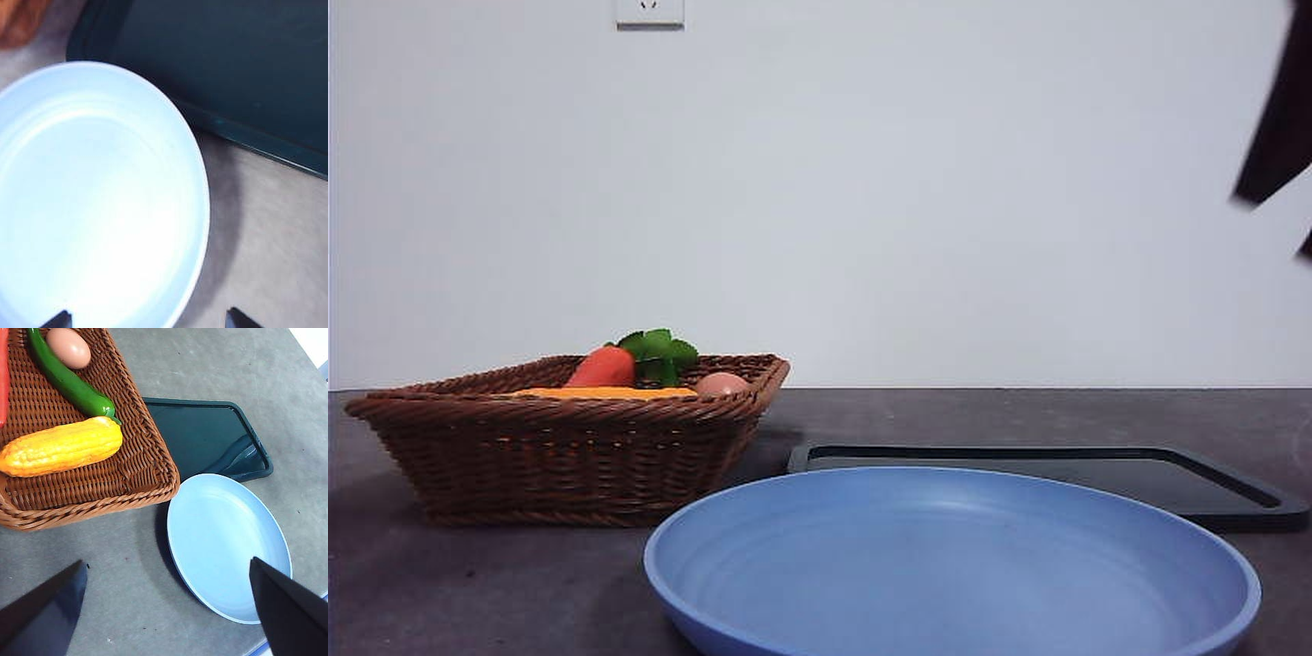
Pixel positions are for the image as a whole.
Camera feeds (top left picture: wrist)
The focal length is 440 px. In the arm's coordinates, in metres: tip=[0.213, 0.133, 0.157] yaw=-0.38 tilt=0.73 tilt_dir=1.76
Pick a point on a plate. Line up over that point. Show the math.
Plate: pixel (70, 209)
Where the gripper would land: (253, 323)
Gap right in the image ≈ -0.118 m
Gap up in the image ≈ 0.074 m
Image right, in the arm's axes = (cos(yaw), sin(yaw)) = (cos(-0.38), sin(-0.38)) = (0.929, -0.371)
Image up, in the arm's axes = (-sin(yaw), cos(yaw)) = (0.371, 0.929)
Move = gap right × image right + gap up × image up = -0.118 × (0.929, -0.371) + 0.074 × (0.371, 0.929) = (-0.082, 0.113) m
Target = tip + move = (0.213, 0.133) + (-0.082, 0.113) = (0.131, 0.246) m
Distance to move = √((-0.082)² + 0.113²) = 0.140 m
Lined up to begin with (within 0.02 m)? 0.140 ≥ 0.02, so no
